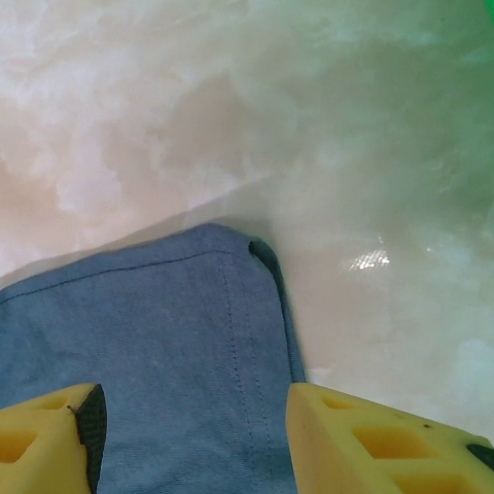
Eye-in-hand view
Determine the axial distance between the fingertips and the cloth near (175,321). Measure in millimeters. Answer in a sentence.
Only counting the approach direction, the cloth near (175,321) is forward of the fingertip plane by 58 mm.

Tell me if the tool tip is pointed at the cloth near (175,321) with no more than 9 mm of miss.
no

